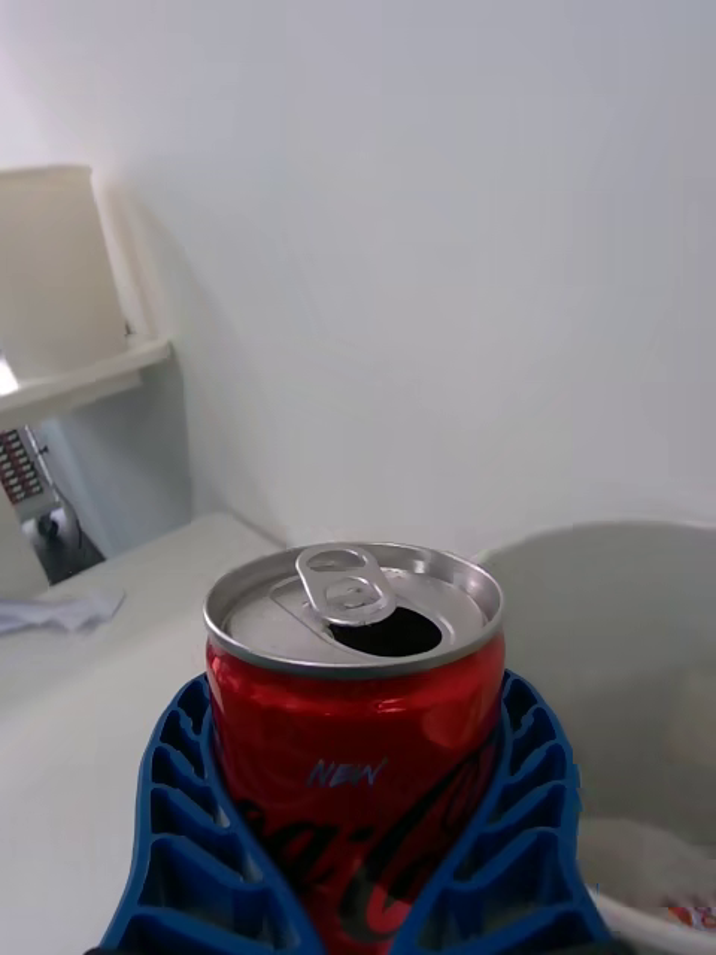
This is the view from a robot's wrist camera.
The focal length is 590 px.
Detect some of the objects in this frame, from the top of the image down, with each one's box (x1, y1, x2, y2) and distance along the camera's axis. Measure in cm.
1. white plastic bin: [0, 166, 125, 382], 80.6 cm
2. white bucket: [476, 522, 716, 955], 34.2 cm
3. white paper: [0, 589, 125, 634], 72.2 cm

